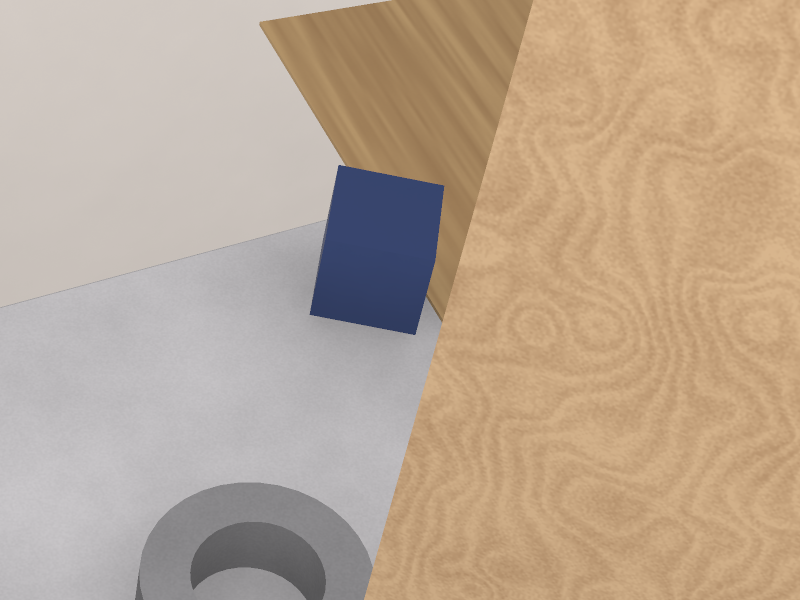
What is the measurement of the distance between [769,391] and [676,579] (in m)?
0.05

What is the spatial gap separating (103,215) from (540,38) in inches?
31.20

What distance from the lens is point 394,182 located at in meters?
0.54

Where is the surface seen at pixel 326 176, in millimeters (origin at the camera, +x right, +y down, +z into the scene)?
(-41, -69, 1096)

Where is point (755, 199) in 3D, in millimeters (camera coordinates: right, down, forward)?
(46, -13, 257)

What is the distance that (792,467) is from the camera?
0.29m

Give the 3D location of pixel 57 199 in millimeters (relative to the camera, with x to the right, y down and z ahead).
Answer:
(-174, -51, 999)

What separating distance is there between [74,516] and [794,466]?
24.6 centimetres

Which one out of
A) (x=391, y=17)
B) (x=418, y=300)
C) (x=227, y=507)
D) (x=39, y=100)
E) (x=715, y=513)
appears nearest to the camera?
(x=715, y=513)

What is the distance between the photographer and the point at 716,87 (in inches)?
9.76

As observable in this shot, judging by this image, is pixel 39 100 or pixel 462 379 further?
pixel 39 100

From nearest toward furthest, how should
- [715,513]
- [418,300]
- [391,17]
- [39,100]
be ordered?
[715,513] → [418,300] → [391,17] → [39,100]

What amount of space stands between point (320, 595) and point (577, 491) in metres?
0.18

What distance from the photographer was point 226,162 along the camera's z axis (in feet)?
3.43

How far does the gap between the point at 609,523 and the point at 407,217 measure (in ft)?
0.78

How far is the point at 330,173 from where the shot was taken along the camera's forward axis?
109.6cm

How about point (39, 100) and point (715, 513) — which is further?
point (39, 100)

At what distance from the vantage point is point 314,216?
1117 mm

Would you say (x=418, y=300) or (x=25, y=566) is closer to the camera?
(x=25, y=566)

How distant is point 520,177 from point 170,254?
82.0 cm

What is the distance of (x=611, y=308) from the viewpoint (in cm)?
27.9

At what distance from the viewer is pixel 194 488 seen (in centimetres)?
50.0

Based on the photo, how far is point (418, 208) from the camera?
21.22 inches
